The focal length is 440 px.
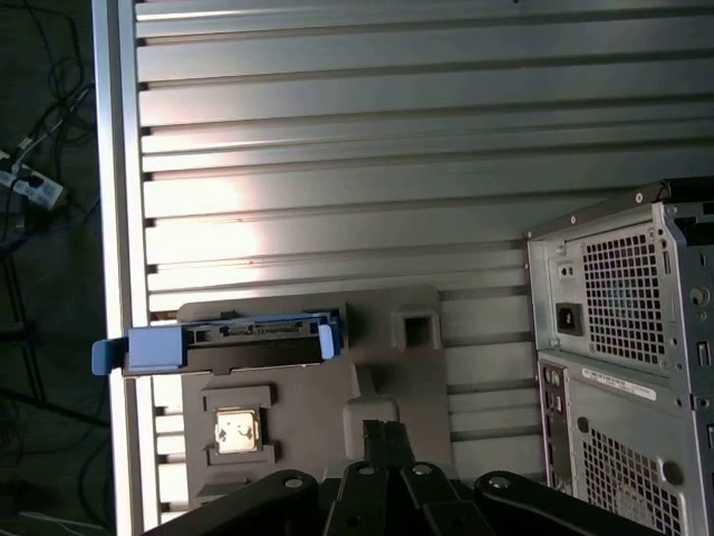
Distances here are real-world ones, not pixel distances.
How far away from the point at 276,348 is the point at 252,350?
0.038 feet

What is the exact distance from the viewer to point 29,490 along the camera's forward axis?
1.163 metres

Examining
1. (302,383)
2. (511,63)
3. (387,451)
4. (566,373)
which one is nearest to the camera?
(387,451)

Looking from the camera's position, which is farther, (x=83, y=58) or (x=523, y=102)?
(x=83, y=58)

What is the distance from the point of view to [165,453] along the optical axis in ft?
1.203

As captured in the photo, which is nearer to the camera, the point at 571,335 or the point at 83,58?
the point at 571,335

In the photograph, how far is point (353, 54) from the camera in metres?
0.386

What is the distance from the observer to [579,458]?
1.006ft

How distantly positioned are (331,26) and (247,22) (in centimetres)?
7.5

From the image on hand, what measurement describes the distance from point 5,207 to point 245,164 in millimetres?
1115

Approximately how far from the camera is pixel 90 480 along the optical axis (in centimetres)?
116.8

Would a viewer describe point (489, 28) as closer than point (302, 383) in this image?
No

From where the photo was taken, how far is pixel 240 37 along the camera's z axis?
1.262 feet

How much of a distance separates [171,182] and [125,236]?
0.200ft

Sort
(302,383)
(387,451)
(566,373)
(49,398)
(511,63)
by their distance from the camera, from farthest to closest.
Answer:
(49,398), (511,63), (302,383), (566,373), (387,451)

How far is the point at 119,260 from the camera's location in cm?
37.3

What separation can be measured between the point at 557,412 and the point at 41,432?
1337mm

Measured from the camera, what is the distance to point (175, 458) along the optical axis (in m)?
0.367

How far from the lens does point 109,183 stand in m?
0.375

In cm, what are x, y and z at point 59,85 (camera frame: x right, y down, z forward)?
(-82.4, -52.2, 120.9)

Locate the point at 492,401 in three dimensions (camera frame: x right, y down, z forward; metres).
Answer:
(0.115, 0.108, 0.373)

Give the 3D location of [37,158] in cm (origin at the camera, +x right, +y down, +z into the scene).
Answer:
(-87.8, -31.8, 119.7)

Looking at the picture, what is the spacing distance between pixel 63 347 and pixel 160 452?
3.364 ft
